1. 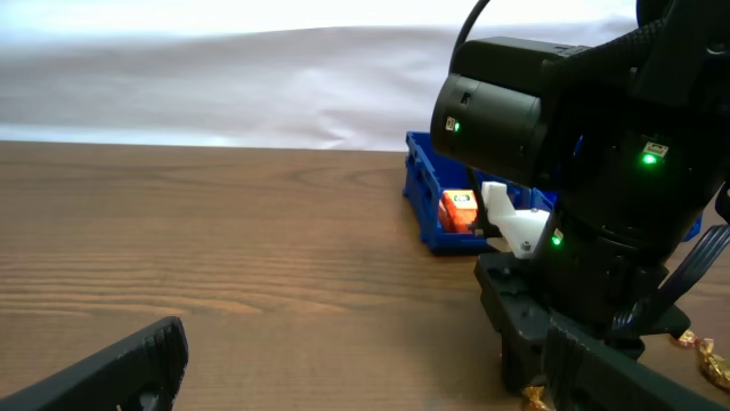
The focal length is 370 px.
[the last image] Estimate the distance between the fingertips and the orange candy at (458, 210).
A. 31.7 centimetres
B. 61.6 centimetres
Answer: A.
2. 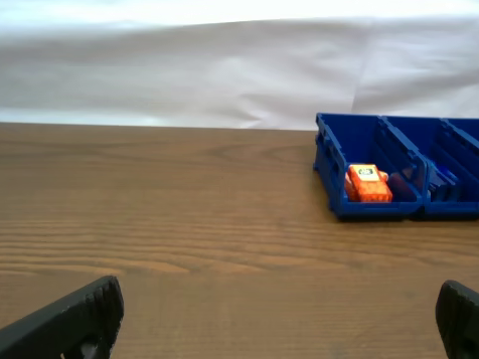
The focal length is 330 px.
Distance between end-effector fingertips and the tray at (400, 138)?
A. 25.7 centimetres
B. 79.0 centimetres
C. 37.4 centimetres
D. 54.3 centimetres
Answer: C.
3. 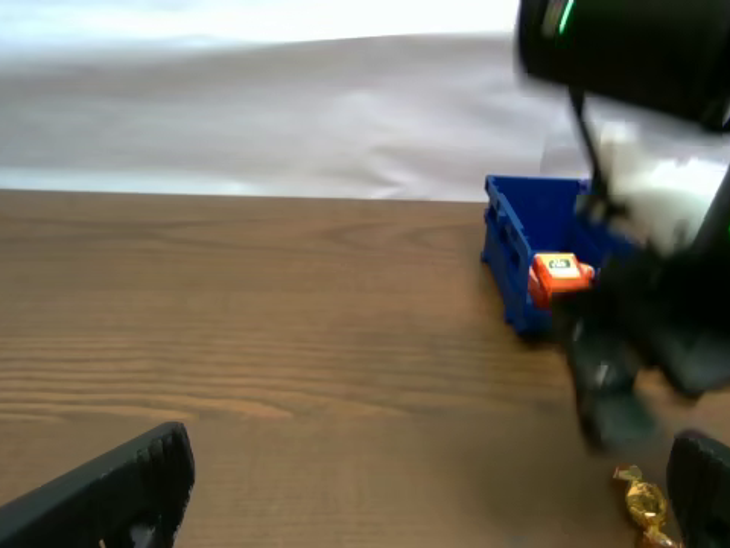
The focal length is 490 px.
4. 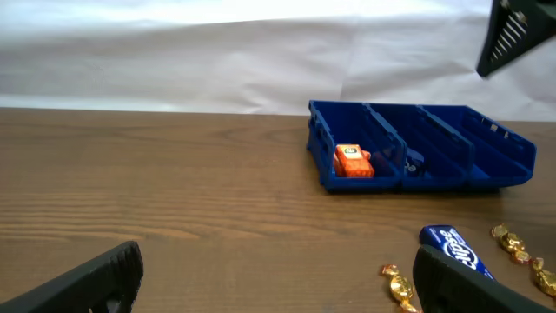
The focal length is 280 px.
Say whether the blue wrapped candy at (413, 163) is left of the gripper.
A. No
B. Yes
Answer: A.
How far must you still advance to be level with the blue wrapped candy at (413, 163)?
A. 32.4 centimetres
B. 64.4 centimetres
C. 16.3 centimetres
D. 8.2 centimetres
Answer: A.
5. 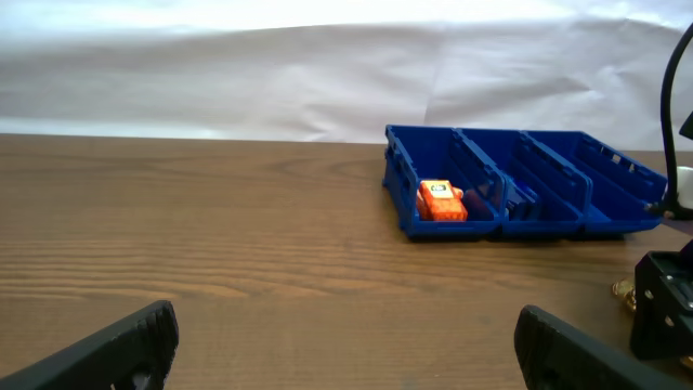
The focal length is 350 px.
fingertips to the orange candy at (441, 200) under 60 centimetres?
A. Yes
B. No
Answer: A.
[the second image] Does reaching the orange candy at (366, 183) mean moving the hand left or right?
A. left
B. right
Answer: B.
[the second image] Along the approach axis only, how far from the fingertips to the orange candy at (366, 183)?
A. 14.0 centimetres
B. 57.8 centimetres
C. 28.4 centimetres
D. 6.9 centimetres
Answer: C.
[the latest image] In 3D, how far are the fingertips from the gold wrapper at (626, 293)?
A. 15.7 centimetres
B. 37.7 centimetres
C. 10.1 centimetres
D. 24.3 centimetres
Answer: B.
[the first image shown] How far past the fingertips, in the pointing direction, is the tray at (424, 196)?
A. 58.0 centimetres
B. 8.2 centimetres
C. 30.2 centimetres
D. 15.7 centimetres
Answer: C.
